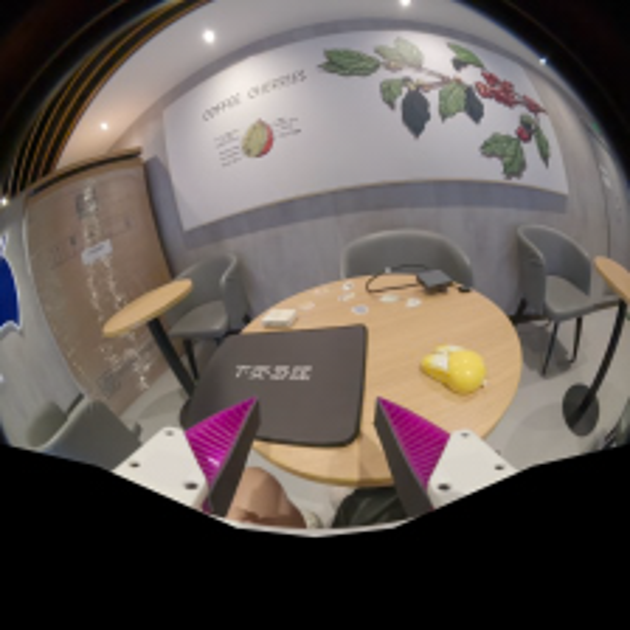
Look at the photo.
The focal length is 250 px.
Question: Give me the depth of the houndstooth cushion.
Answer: houndstooth cushion not visible

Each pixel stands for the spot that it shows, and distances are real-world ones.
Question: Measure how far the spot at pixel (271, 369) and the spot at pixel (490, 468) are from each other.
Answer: 13.9 in

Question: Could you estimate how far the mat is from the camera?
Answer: 13.5 in

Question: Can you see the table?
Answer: yes

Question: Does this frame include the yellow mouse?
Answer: yes

